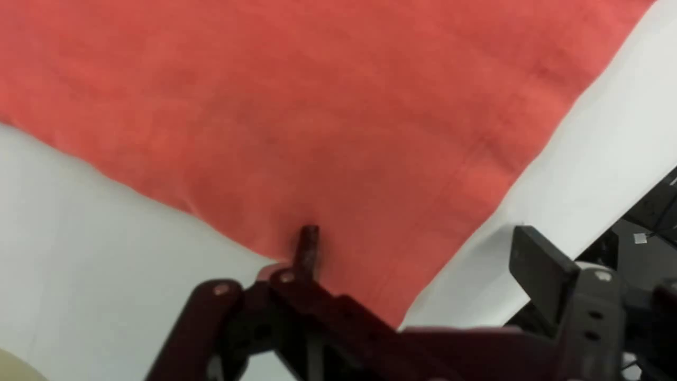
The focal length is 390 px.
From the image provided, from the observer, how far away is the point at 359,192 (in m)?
0.150

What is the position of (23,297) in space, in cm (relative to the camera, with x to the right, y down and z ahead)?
(-14.5, 4.9, 17.8)

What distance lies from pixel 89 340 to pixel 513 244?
203mm

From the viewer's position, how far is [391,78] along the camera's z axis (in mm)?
135

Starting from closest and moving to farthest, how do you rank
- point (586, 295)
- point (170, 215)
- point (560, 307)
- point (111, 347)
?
point (586, 295), point (560, 307), point (170, 215), point (111, 347)

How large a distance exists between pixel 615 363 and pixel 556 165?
93mm

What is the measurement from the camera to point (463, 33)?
0.422 feet

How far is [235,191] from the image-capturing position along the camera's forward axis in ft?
0.491

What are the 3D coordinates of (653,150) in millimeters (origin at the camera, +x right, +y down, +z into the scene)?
(120, -15, 149)

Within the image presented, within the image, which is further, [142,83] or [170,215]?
[170,215]

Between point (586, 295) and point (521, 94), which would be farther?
point (521, 94)

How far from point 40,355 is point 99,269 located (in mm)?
69

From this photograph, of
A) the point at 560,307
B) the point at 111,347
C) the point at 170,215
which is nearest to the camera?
the point at 560,307

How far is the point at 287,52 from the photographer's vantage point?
5.14 inches

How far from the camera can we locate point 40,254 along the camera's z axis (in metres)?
0.167

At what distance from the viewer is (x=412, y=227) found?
0.154 meters

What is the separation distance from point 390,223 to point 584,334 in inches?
3.10

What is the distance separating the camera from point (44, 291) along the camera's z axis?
176mm

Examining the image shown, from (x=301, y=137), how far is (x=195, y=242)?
6.6cm

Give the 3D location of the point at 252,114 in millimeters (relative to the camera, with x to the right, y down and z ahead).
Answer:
(-32, -28, 140)

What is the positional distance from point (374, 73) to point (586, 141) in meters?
0.086

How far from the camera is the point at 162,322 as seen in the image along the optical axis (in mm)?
184

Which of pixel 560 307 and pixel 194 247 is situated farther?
pixel 194 247
